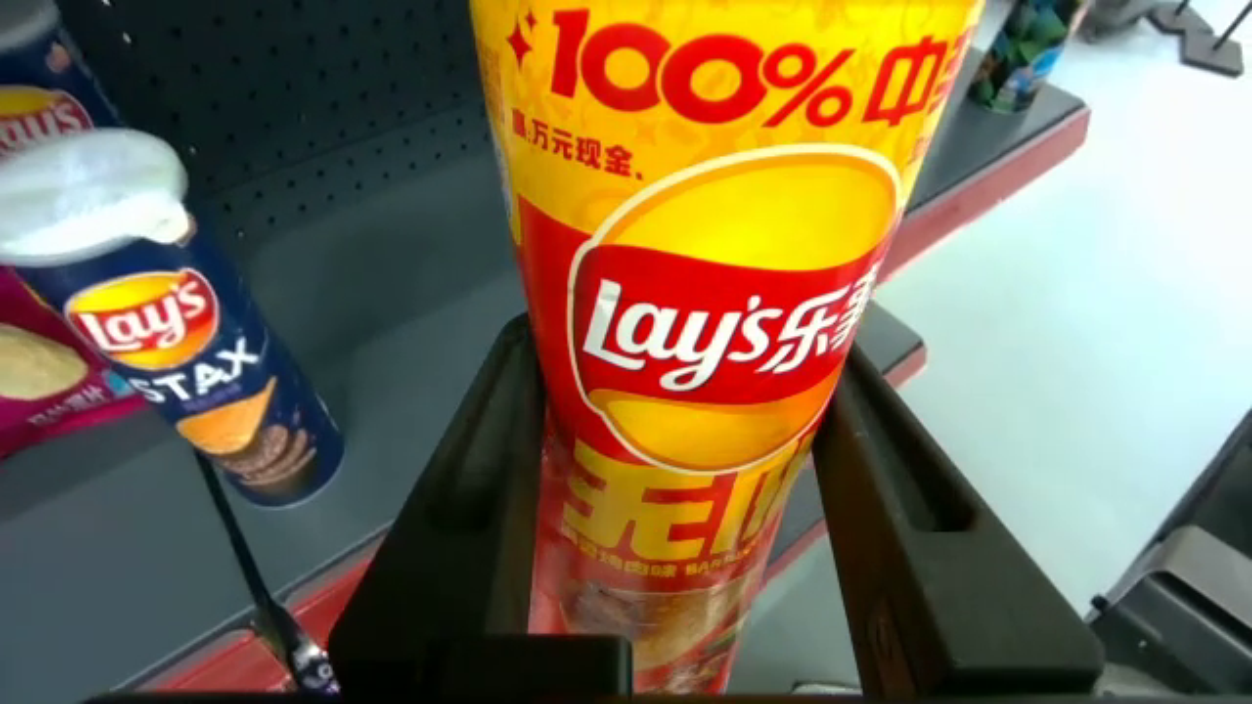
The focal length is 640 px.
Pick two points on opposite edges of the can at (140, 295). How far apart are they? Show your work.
True size ≈ 19.7 cm
Edges: (49, 141), (264, 505)
Size in pixels = sqrt((264 - 49)^2 + (505 - 141)^2) = 423 px
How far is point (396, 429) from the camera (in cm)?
37.7
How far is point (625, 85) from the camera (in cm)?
5.7
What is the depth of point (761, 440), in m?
0.090
